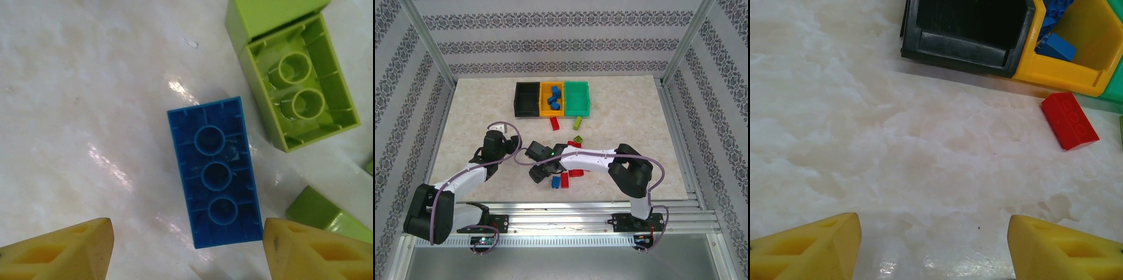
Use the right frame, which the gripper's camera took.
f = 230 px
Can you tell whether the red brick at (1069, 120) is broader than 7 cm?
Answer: Nope.
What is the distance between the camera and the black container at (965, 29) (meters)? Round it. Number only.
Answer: 0.30
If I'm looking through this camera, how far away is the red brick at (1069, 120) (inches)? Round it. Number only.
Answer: 10
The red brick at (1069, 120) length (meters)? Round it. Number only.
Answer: 0.06
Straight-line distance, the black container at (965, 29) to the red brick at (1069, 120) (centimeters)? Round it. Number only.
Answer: 17
